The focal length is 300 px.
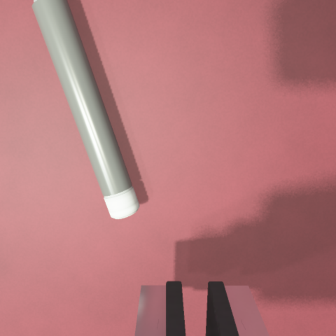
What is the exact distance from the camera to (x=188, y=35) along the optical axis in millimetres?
111

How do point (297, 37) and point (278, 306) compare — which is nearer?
point (297, 37)

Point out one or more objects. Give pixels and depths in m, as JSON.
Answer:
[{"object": "marker", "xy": [86, 105], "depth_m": 0.104}]

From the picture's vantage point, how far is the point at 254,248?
130 mm

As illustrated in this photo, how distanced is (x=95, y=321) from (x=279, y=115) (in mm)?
121

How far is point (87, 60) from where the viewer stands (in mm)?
105

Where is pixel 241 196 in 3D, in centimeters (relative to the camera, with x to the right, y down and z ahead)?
(3.1, 1.2, 12.5)

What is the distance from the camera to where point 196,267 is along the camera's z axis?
13.1cm

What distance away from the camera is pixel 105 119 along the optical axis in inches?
4.25

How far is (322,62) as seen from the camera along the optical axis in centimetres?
11.4

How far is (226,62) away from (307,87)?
3.3cm

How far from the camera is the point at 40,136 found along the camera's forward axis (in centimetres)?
11.8

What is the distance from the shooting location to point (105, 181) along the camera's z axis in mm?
110

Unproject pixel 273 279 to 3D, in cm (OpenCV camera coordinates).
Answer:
(4.7, 5.0, 13.3)

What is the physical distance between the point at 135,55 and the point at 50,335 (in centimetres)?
12.9

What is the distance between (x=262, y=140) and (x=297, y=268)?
2.37 inches
